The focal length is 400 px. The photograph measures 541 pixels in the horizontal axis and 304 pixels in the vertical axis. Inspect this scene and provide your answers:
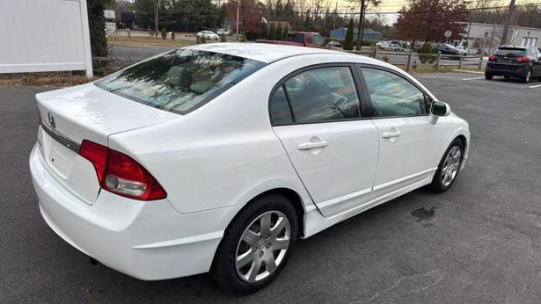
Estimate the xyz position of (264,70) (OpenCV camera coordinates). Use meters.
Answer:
(-0.04, -0.53, 2.63)

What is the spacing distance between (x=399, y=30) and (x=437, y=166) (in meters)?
38.2

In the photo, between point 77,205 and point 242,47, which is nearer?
point 77,205

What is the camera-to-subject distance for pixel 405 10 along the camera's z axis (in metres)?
39.4

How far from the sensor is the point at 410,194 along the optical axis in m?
4.54

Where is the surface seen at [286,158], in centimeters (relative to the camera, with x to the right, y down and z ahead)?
(10, 4, 254)

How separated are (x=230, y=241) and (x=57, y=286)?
47.3 inches

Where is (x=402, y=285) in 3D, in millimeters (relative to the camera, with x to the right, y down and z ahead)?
(943, 952, 2862)

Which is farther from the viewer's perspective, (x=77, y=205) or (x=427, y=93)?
(x=427, y=93)

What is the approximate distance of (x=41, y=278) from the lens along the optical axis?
2655 millimetres

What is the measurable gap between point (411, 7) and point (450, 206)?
39206 millimetres

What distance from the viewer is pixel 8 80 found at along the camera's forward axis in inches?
365

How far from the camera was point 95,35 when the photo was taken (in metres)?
11.2

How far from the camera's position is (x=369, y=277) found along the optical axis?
2.93 metres

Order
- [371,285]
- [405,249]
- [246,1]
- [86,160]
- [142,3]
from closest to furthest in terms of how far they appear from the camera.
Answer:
[86,160] < [371,285] < [405,249] < [246,1] < [142,3]

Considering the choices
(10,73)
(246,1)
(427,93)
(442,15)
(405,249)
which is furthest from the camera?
(246,1)

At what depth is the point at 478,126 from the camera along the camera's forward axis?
8.56m

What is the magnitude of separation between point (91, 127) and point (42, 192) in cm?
71

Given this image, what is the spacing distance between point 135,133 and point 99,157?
0.24m

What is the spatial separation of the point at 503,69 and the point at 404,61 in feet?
35.3

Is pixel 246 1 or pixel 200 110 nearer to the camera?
pixel 200 110

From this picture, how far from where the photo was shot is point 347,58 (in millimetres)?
3223

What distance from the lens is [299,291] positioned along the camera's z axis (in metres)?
2.71
